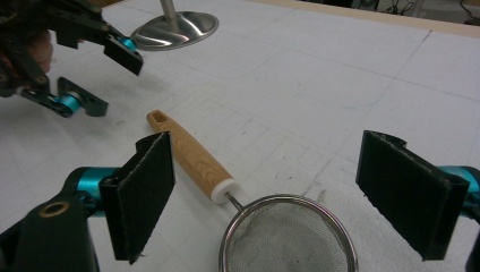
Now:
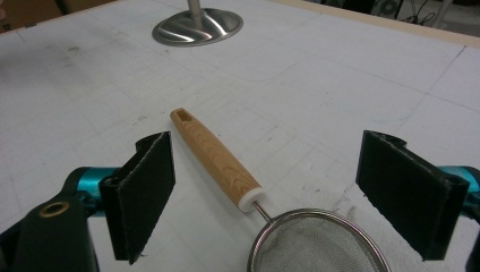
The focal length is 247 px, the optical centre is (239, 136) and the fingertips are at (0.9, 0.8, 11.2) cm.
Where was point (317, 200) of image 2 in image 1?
[289, 186]
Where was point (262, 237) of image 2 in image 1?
[233, 225]
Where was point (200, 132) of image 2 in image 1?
[175, 131]
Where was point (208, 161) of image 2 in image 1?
[182, 158]
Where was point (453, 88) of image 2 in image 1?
[419, 71]
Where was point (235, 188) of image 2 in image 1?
[206, 181]
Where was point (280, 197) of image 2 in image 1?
[253, 187]
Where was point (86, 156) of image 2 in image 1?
[65, 163]
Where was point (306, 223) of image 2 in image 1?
[277, 209]
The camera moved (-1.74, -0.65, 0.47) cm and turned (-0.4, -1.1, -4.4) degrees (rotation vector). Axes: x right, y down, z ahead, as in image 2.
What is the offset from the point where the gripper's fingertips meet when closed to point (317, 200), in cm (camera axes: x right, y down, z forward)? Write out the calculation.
Match in image 1: (289, 186)
Lens distortion: small
With the camera's turn undone = (289, 186) rotated by (0.4, 1.1, 4.4) degrees = (290, 188)
Parallax in x = 290 − 317 = -27 px
Pixels from centre = 290 − 239 = 51 px
Depth = (focal length × move right − pixels from centre × move ahead) ÷ parallax = (247 × (-1.74) − 51 × 0.47) ÷ (-27) = (-429.78 − 23.97) ÷ (-27) = -453.75 ÷ (-27) = 16.8 cm
Right of the camera = (x − centre x) × depth ÷ focal length = (317 − 239) × 16.8 ÷ 247 = 5.3 cm
Down from the camera = (y − centre y) × depth ÷ focal length = (200 − 136) × 16.8 ÷ 247 = 4.4 cm
From the fingertips = (right, down, depth) − fingertips = (5.3, 4.4, 16.8) − (0.9, 0.8, 11.2) = (4.4, 3.6, 5.6) cm
Would the fingertips close on that exact spot? no
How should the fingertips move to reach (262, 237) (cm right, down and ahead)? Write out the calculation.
Match in image 1: (233, 225)
Lens distortion: small
With the camera's turn undone = (233, 225) rotated by (0.4, 1.1, 4.4) degrees = (231, 222)
Parallax in x = 231 − 262 = -31 px
Pixels from centre = 231 − 239 = -8 px
Depth = (focal length × move right − pixels from centre × move ahead) ÷ parallax = (247 × (-1.74) − (-8) × 0.47) ÷ (-31) = (-429.78 − (-3.76)) ÷ (-31) = -426.02 ÷ (-31) = 13.7 cm
Right of the camera = (x − centre x) × depth ÷ focal length = (262 − 239) × 13.7 ÷ 247 = 1.3 cm
Down from the camera = (y − centre y) × depth ÷ focal length = (237 − 136) × 13.7 ÷ 247 = 5.6 cm
From the fingertips = (right, down, depth) − fingertips = (1.3, 5.6, 13.7) − (0.9, 0.8, 11.2) = (0.4, 4.8, 2.5) cm
Would the fingertips close on that exact spot? no
